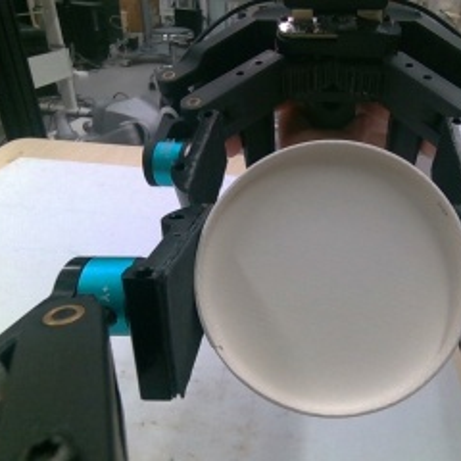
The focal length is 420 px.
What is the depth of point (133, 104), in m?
1.931
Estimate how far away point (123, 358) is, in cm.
28.7
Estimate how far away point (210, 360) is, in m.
0.293
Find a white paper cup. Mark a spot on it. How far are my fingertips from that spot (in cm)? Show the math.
Where the fingertips would meet: at (329, 257), depth ≈ 11.4 cm
White paper cup: at (335, 266), depth ≈ 8.9 cm
Ahead = object depth - fingertip depth = 8.9 - 11.4 = -2.5 cm
Right of the fingertips ≈ -0.1 cm
Down from the fingertips ≈ 0.0 cm
Distance = √(ahead² + right² + down²) = √((-2.5)² + (-0.1)² + 0.0²) = 2.5 cm
